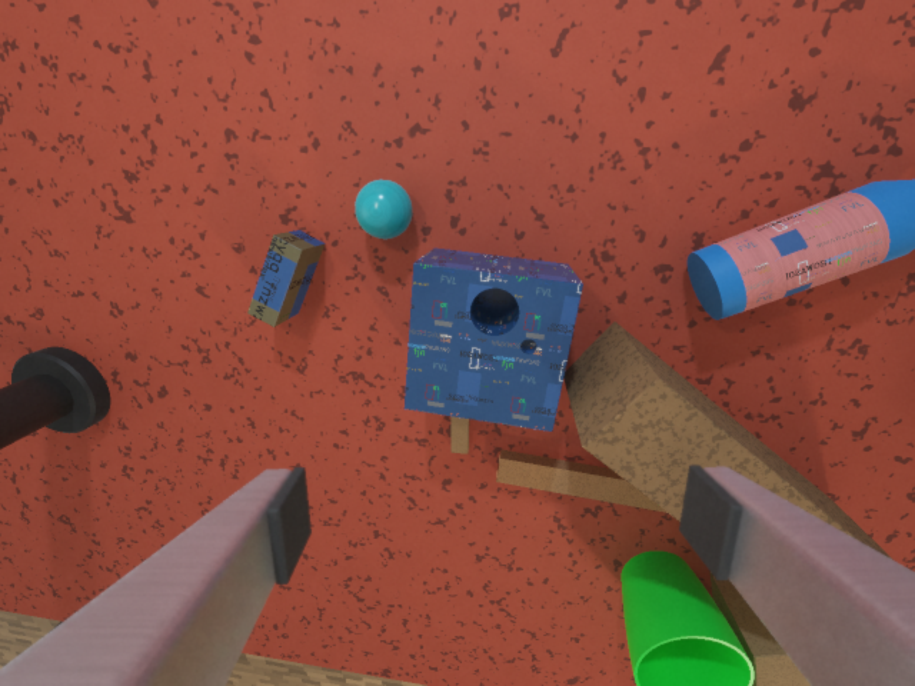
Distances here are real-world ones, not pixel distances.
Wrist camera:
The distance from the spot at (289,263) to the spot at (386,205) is 8.8 centimetres.
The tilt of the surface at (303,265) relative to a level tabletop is 89 deg.
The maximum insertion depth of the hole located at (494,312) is 4.4 centimetres.
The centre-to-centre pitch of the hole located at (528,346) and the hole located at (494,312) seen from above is 3.3 centimetres.
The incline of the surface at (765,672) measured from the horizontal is 0 deg.
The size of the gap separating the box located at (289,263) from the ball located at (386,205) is 4.3 centimetres.
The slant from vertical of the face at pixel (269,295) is 90 deg.
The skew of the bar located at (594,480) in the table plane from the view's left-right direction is 7 deg.
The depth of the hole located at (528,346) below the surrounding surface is 0.8 centimetres.
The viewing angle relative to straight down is 21 deg.
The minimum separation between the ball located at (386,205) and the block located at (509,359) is 2.4 centimetres.
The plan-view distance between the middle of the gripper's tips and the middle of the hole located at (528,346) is 3.9 centimetres.
